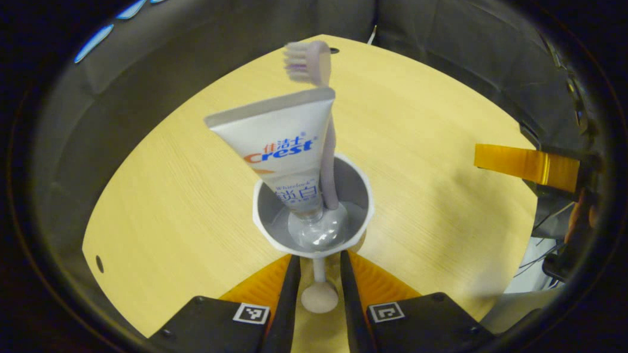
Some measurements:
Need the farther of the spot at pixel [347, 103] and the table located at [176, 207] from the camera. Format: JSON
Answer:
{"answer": "spot at pixel [347, 103]"}
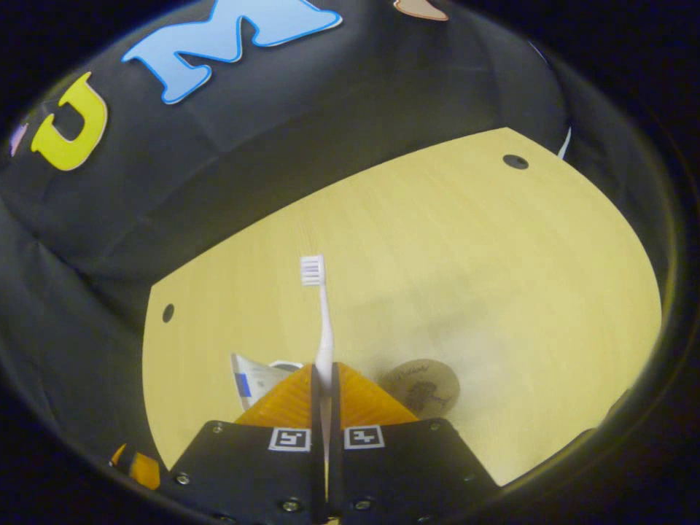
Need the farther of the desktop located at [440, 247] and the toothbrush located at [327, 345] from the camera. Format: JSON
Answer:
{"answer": "desktop"}
